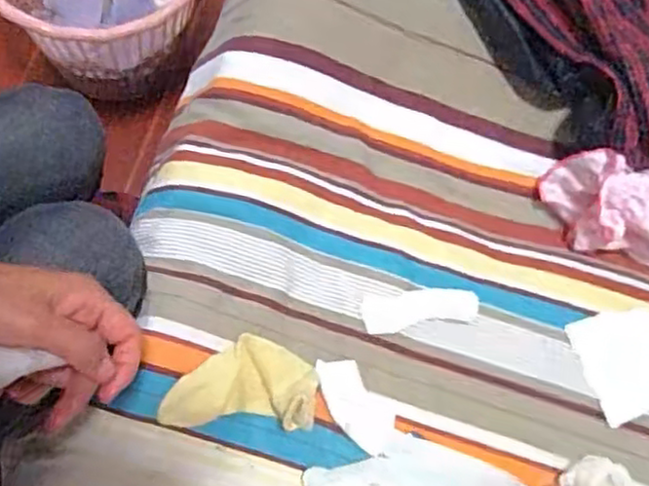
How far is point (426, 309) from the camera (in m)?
0.527
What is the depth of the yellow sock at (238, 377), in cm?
50.2
